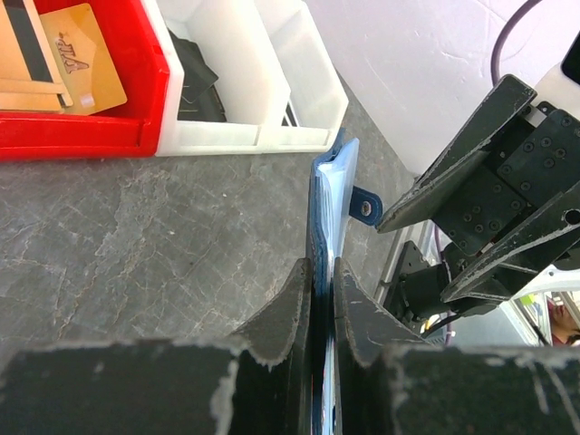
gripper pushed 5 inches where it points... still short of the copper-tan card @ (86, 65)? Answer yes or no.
yes
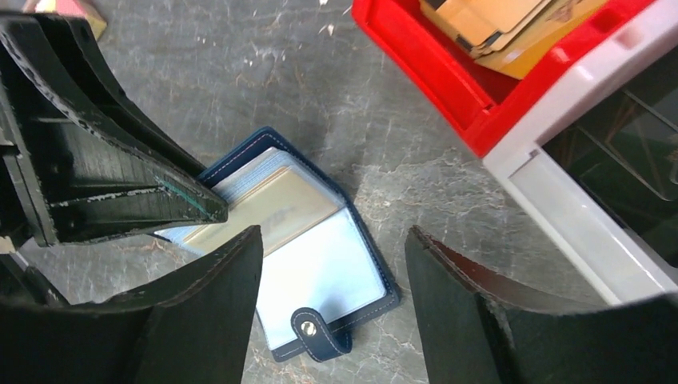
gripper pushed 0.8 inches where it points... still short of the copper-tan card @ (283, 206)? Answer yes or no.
yes
